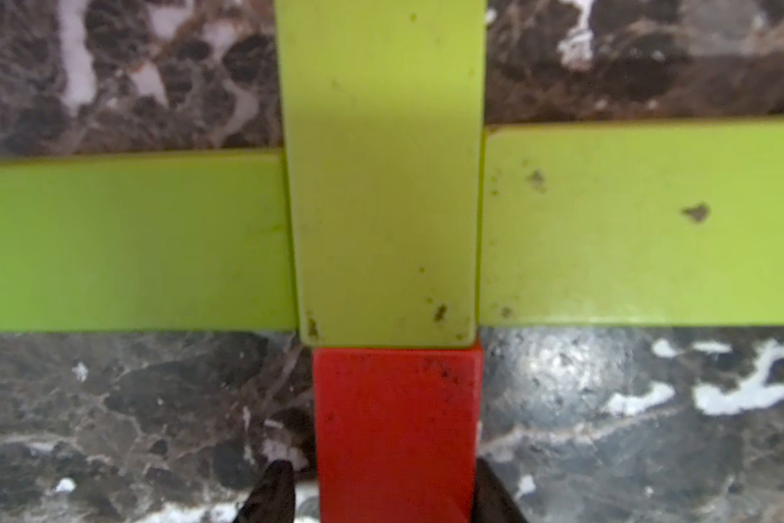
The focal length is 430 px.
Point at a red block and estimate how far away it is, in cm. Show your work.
Position in the image: (396, 410)
Endpoints: (320, 490), (473, 485)
Size in the image = sqrt((473 - 320)^2 + (490 - 485)^2) = 153 px
Physical size: about 2.8 cm
Distance = focal length * physical size / size in the image = 430 * 2.8 / 153 = 7.9 cm
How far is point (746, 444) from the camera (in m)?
0.09
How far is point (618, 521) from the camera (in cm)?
9.7
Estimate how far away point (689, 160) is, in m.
0.06
